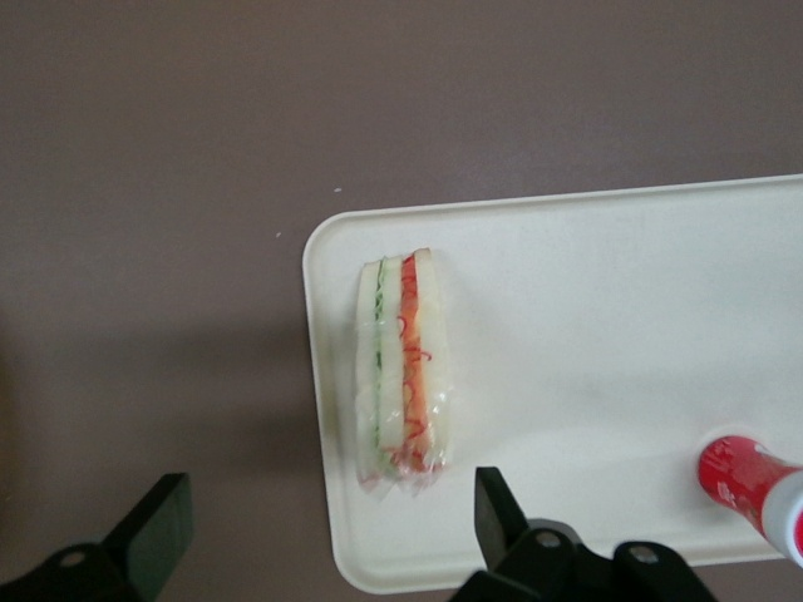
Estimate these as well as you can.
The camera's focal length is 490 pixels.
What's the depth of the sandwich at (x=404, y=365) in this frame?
25.9 cm
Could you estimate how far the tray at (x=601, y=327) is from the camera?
33.6 cm
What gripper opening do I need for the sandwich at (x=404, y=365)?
5.1 cm
